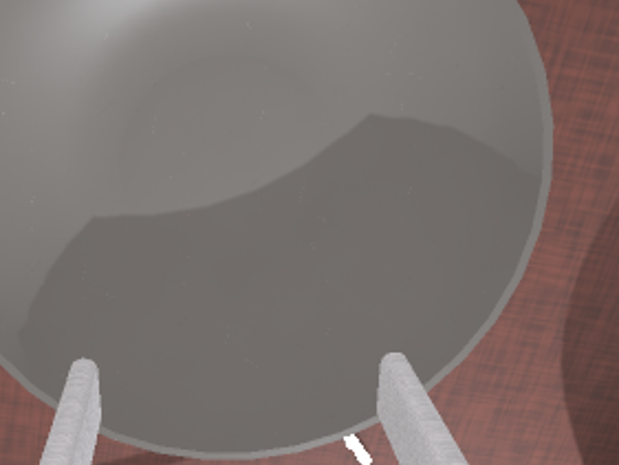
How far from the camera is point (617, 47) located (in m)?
0.259

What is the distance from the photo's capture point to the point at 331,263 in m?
0.261

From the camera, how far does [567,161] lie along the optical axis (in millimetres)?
271

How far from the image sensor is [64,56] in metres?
0.209

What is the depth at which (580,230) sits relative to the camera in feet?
0.926

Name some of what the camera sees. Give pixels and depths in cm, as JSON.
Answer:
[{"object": "bowl", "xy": [236, 148], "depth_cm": 24.0}]

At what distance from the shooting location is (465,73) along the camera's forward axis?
0.226 meters

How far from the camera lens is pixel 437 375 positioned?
0.242 meters

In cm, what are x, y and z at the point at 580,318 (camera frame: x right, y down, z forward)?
(10.8, 3.5, 29.7)

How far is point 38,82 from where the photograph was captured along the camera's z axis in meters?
0.207
